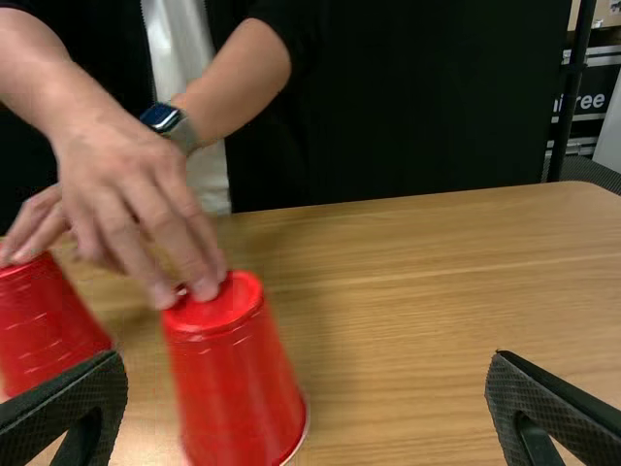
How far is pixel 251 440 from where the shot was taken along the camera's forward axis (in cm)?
23.4

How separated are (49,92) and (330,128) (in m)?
0.61

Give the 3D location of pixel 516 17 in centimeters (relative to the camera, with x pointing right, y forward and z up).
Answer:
(44.8, 78.6, 45.8)

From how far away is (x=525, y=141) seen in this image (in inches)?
35.98

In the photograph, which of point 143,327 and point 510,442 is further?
point 143,327

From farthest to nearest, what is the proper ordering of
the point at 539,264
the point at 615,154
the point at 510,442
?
the point at 615,154 > the point at 539,264 > the point at 510,442

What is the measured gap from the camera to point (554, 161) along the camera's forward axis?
1.05 metres

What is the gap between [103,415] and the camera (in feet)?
0.28

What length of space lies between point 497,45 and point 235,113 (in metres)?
0.70

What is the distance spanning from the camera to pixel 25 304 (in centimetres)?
27.9

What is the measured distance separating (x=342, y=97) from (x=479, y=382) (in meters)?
0.65

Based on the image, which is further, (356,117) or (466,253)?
(356,117)

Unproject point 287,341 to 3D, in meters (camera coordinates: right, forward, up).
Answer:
(-0.015, 0.352, -0.100)

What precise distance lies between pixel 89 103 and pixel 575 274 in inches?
19.07

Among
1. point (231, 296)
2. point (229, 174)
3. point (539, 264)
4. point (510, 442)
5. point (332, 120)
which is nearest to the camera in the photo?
point (510, 442)

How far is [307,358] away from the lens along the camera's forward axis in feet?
1.08

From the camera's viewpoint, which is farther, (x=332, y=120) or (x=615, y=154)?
(x=615, y=154)

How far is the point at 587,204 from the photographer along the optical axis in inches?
21.13

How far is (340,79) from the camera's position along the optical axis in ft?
2.56

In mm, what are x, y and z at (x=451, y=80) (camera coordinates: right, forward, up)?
(323, 819, 339)

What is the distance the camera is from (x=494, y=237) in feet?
1.58

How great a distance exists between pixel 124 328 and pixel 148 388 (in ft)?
0.33

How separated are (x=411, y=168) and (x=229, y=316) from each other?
0.77 meters
